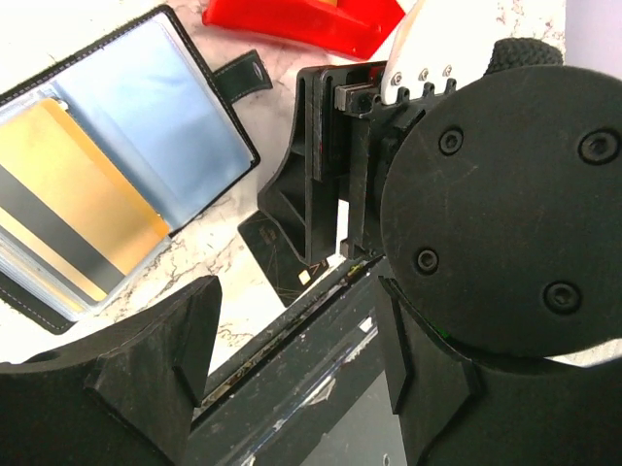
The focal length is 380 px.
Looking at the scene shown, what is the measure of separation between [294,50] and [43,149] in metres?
0.17

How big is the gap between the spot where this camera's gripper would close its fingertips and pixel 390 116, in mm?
82

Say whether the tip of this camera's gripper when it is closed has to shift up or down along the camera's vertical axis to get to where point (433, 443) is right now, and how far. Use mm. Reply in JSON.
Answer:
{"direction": "down", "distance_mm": 27}

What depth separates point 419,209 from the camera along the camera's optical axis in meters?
0.09

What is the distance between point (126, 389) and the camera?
77 millimetres

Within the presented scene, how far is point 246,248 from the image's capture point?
10.71 inches

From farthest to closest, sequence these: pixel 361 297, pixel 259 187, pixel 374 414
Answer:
pixel 374 414 → pixel 361 297 → pixel 259 187

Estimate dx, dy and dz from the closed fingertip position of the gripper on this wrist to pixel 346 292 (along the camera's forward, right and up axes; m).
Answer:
(0.208, 0.037, -0.033)

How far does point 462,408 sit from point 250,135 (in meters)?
0.22

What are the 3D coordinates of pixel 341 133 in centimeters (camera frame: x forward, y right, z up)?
(17.4, 1.2, 4.8)

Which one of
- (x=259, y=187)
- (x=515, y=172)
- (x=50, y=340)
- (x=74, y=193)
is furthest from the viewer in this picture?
(x=259, y=187)

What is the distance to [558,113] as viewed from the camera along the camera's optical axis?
0.07 m

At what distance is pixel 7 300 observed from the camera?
18.6cm

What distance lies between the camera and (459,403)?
2.71 inches

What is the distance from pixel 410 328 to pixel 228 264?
183 millimetres

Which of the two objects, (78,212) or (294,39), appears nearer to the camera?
(78,212)

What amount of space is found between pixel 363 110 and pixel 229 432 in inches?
10.58

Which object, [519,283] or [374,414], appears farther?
[374,414]

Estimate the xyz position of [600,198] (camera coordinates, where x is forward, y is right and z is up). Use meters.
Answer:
(0.066, 0.050, 0.007)

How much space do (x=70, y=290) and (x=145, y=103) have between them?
104 mm

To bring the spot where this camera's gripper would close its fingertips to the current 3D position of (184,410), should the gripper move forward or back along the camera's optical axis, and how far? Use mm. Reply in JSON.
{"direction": "back", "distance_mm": 39}

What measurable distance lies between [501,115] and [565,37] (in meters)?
0.62

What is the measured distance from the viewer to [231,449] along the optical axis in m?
0.30

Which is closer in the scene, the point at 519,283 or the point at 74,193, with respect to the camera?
the point at 519,283

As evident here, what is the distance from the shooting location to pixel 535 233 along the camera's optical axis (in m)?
0.07

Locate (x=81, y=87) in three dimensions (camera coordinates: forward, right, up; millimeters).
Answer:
(186, -115, 74)

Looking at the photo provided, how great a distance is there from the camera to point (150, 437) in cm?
8.7
